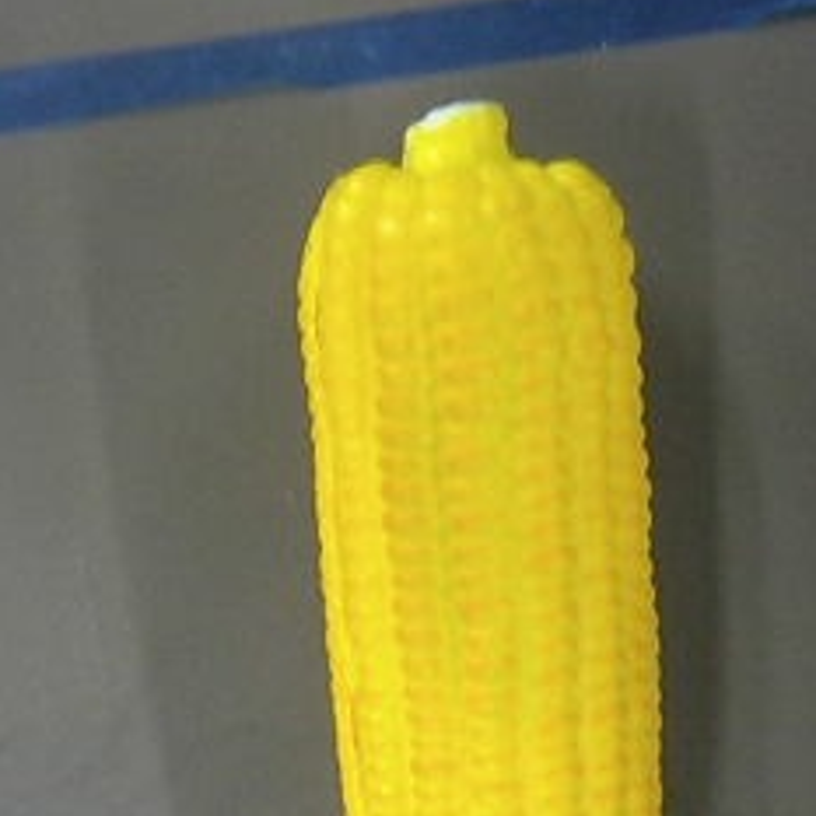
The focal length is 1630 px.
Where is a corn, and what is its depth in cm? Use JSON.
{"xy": [488, 723], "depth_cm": 22.4}
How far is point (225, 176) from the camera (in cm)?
25.1
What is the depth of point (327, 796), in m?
0.266
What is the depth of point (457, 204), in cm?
21.4
